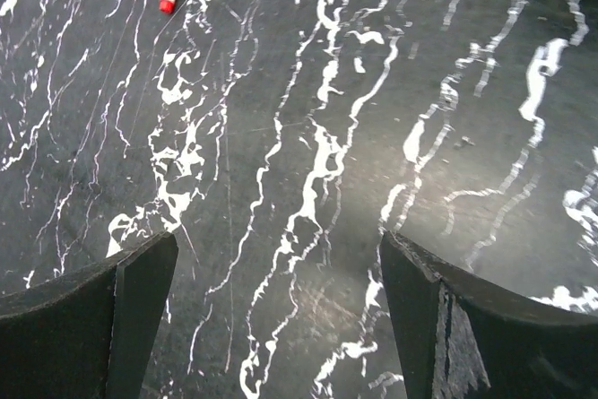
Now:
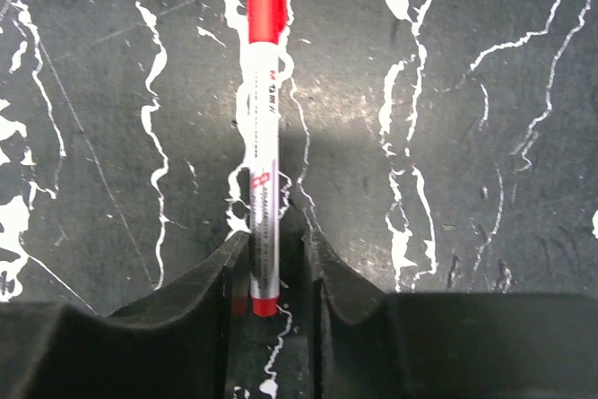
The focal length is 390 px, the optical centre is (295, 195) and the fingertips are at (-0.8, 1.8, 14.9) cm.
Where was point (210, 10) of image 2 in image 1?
[309, 129]
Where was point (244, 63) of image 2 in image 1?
[317, 160]
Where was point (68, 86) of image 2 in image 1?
[230, 147]
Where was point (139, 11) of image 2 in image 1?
[274, 121]
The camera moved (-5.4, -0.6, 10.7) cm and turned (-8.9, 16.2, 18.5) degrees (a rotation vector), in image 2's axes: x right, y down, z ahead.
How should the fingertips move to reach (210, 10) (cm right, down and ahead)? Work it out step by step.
In image 1: (309, 129)
Lens distortion: small
Corrected for the turn = (309, 129) rotated by (8.9, -16.2, -18.5) degrees = (163, 79)
Disparity in y = 79 - 10 = 69 px
Pixels from centre = 79 - 195 = -116 px
Depth = (focal length * move down - pixels from centre * move ahead) / disparity = (390 * (-0.6) - (-116) * 10.7) / 69 = (-234 - (-1241.2)) / 69 = 1007.2 / 69 = 14.6 cm
Right of the camera = (x - centre x) * depth / focal length = (210 - 295) * 14.6 / 390 = -3.2 cm
Down from the camera = (y - centre y) * depth / focal length = (10 - 195) * 14.6 / 390 = -6.9 cm
From the fingertips = (right, down, depth) - fingertips = (-3.2, -6.9, 14.6) - (-0.8, 1.8, 14.9) = (-2.4, -8.7, -0.3) cm
Between the fingers? no
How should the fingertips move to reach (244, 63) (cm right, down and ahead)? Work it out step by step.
In image 1: (317, 160)
Lens distortion: small
Corrected for the turn = (317, 160) rotated by (8.9, -16.2, -18.5) degrees = (183, 109)
Disparity in x = 183 - 244 = -61 px
Pixels from centre = 183 - 295 = -112 px
Depth = (focal length * move right - pixels from centre * move ahead) / disparity = (390 * (-5.4) - (-112) * 10.7) / (-61) = (-2106 - (-1198.4)) / (-61) = -907.6 / (-61) = 14.9 cm
Right of the camera = (x - centre x) * depth / focal length = (244 - 295) * 14.9 / 390 = -1.9 cm
Down from the camera = (y - centre y) * depth / focal length = (63 - 195) * 14.9 / 390 = -5.0 cm
From the fingertips = (right, down, depth) - fingertips = (-1.9, -5.0, 14.9) - (-0.8, 1.8, 14.9) = (-1.1, -6.8, 0.0) cm
Between the fingers? no
